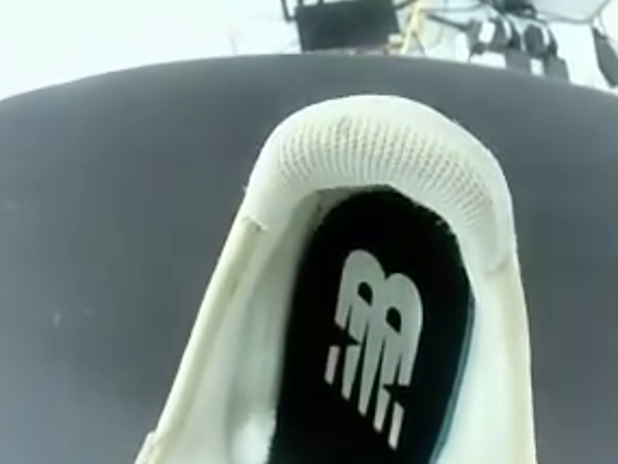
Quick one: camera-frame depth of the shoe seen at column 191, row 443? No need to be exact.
about 10 centimeters

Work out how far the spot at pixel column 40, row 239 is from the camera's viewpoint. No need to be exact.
about 20 centimeters

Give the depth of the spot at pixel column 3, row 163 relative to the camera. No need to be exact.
about 21 centimeters

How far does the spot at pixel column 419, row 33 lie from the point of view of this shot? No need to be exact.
about 85 centimeters

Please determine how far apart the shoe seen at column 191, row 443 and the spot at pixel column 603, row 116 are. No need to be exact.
about 22 centimeters

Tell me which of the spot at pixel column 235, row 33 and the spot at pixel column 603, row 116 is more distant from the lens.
the spot at pixel column 235, row 33

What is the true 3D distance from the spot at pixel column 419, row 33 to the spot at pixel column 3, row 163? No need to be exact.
about 83 centimeters

